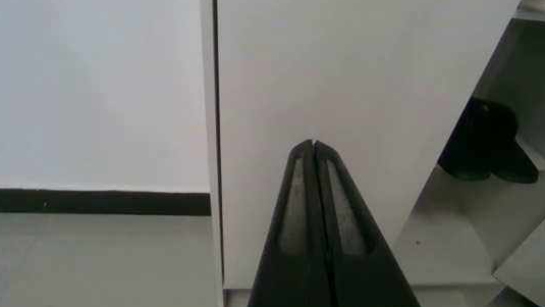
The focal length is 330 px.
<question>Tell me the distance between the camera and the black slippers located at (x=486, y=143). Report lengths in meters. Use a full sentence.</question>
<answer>The black slippers located at (x=486, y=143) appear at a camera distance of 0.501 m.</answer>
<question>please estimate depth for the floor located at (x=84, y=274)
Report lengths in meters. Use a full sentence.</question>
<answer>Along the camera's viewing axis, the floor located at (x=84, y=274) is 0.680 m out.</answer>
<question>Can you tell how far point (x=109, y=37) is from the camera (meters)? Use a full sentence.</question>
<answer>The estimated depth of point (x=109, y=37) from the camera is 0.561 m.</answer>
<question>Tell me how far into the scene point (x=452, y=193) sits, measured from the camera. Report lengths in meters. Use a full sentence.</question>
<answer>In camera coordinates, point (x=452, y=193) has a depth of 0.731 m.</answer>
